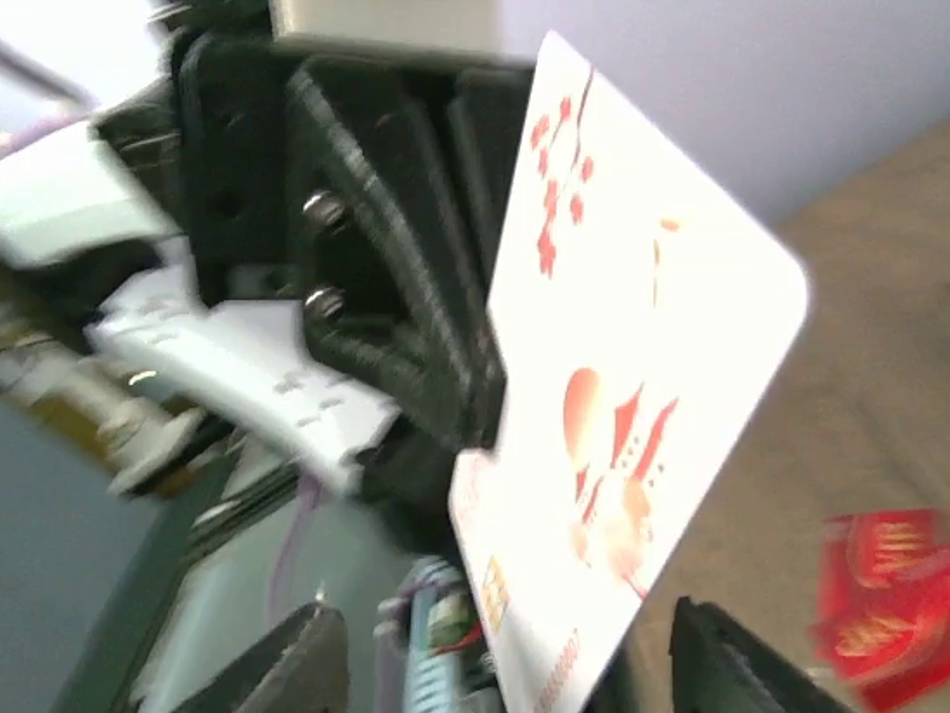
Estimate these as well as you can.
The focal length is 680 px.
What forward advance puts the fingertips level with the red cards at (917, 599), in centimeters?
approx. 17.9 centimeters

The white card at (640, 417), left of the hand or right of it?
right

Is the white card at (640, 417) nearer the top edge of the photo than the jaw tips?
yes

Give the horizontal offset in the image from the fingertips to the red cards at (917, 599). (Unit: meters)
right by 0.196 meters

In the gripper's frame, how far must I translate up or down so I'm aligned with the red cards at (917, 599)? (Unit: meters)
down by 0.149 meters

